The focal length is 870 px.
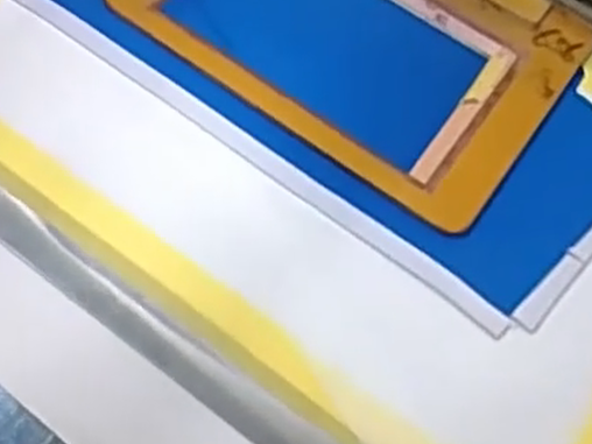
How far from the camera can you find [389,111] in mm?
392

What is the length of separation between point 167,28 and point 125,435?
0.604 ft

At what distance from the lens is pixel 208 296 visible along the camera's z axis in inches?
13.95

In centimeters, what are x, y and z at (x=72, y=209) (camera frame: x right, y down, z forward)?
(-9.5, -0.5, 35.9)

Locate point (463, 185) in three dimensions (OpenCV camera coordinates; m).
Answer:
(0.068, -0.016, 0.387)

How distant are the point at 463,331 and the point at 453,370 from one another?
16 millimetres

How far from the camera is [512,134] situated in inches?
15.90

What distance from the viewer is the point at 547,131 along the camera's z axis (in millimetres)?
410

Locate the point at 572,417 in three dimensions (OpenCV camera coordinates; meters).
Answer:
(0.103, 0.074, 0.362)

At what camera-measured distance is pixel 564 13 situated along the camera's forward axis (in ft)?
1.42

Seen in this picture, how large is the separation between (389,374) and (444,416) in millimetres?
27

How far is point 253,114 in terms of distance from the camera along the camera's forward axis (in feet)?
1.27

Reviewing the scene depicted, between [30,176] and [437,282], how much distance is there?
17.6 centimetres

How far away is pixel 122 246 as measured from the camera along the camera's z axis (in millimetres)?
356

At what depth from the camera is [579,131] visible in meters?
0.42

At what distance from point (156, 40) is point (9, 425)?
0.601 ft

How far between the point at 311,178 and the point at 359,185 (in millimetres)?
20

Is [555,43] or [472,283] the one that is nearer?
[472,283]

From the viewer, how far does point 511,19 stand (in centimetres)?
43.3
